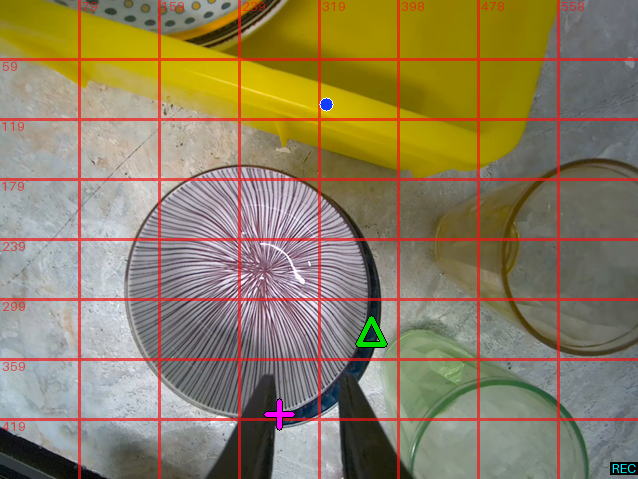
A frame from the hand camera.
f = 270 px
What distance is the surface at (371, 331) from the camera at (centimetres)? About 13.0cm
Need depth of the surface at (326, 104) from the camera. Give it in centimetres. About 11.0cm
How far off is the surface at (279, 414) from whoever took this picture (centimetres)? About 13.0cm
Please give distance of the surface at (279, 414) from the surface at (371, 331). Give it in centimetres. About 5.8cm
